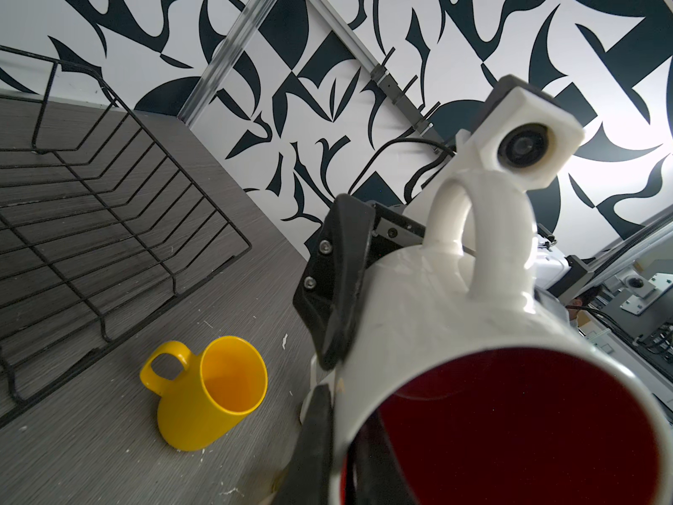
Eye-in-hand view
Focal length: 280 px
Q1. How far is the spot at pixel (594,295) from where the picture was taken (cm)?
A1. 73

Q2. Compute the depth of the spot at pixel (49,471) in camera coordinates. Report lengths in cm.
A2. 24

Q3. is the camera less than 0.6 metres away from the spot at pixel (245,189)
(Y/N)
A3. N

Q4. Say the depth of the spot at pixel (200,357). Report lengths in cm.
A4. 29

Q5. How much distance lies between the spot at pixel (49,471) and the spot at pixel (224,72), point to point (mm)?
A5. 811

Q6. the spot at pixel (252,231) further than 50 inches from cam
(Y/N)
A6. N

